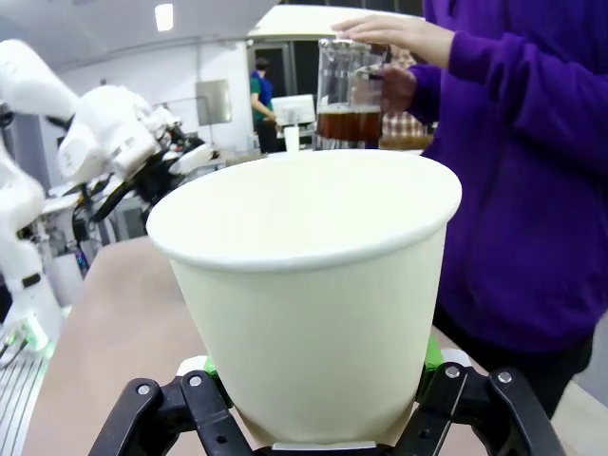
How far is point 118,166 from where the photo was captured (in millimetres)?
501

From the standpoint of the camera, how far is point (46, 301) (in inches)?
26.41

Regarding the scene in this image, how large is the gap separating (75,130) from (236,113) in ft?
19.355

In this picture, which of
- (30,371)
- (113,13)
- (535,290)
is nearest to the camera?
(535,290)

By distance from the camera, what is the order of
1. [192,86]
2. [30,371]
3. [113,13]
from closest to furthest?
[30,371], [113,13], [192,86]

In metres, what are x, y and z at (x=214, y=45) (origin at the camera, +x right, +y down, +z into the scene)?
(-1.622, -3.452, 5.462)

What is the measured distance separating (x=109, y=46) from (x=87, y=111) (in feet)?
18.392

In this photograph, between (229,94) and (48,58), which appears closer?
(48,58)

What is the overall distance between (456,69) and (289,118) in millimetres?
4826

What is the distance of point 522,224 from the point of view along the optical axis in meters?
0.362

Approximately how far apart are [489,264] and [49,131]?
21.405 ft

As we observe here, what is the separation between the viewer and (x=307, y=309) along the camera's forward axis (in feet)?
0.207

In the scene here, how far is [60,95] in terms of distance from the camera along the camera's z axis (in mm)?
549

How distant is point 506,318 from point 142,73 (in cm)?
650.1

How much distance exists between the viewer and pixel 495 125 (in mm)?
370

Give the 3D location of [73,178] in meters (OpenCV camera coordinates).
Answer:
(-0.410, -0.103, 0.515)

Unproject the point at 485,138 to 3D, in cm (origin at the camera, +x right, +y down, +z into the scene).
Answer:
(23.4, -12.5, 38.9)

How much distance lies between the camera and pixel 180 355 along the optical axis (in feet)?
1.505

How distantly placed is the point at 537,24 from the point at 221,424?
452mm

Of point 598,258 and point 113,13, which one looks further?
point 113,13

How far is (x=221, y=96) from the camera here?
227.67 inches

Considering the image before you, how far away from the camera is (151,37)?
464.0cm

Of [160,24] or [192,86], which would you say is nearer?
[160,24]
